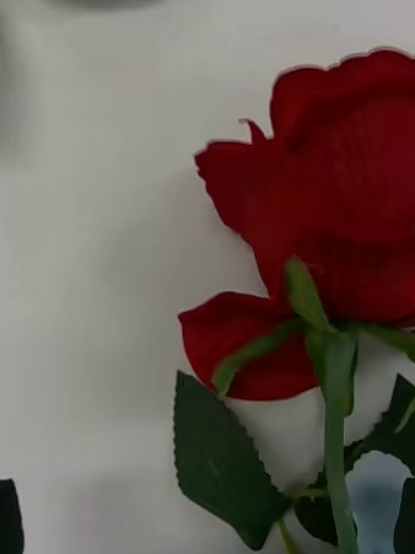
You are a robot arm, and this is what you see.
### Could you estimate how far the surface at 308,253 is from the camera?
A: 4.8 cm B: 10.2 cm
B

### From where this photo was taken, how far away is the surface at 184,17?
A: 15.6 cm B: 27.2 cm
A

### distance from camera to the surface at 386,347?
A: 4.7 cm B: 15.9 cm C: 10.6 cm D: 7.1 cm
B

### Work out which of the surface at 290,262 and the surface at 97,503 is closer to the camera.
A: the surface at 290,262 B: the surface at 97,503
A

